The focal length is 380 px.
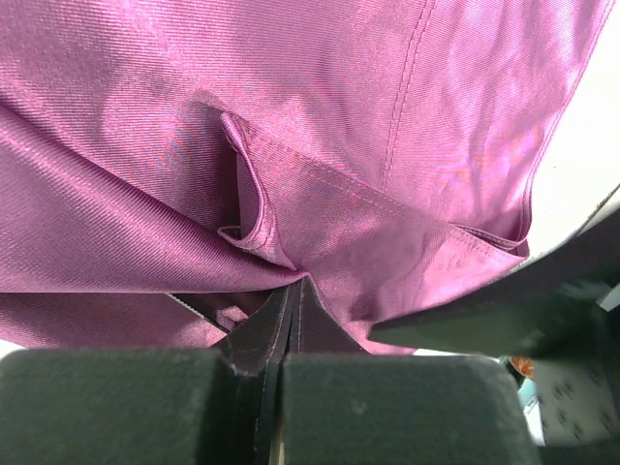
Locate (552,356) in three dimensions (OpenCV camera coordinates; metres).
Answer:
(0.104, 0.052, 0.162)

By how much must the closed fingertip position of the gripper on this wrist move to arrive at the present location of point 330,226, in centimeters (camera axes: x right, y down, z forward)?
(1.4, -2.3, 1.0)

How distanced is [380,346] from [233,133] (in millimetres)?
148

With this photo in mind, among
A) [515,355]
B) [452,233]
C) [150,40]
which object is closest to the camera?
[150,40]

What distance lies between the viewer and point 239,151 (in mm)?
115

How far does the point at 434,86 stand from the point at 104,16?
122 mm

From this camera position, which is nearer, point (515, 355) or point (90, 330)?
point (90, 330)

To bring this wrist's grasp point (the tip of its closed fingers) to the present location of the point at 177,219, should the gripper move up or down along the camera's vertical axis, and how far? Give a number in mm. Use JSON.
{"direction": "up", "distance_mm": 24}

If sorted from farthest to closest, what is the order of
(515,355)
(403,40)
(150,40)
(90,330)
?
(515,355) → (403,40) → (90,330) → (150,40)

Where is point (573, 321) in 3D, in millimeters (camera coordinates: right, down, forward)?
(99, 32, 143)

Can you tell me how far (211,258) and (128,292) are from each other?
0.026 meters

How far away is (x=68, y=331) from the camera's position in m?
0.110

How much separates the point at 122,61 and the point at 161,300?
0.072 meters

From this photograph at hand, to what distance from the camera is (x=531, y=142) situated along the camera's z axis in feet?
0.735

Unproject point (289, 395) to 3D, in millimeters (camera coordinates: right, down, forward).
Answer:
(-2, 13, 31)

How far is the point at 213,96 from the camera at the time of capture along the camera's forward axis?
0.106 metres

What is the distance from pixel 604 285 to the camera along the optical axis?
0.123 metres

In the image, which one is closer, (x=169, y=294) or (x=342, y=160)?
(x=169, y=294)

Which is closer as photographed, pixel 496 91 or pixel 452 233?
pixel 496 91

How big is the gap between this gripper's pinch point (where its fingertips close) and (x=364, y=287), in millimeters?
55

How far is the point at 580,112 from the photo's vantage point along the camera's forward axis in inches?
9.89

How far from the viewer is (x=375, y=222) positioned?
0.568ft

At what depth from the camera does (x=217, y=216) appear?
0.126 m

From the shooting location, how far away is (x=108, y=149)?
98 millimetres

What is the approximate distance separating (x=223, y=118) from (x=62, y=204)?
48 millimetres

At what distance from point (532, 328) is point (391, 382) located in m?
0.147

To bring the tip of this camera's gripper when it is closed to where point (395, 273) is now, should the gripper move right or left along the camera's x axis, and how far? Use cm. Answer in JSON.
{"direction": "right", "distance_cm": 5.1}
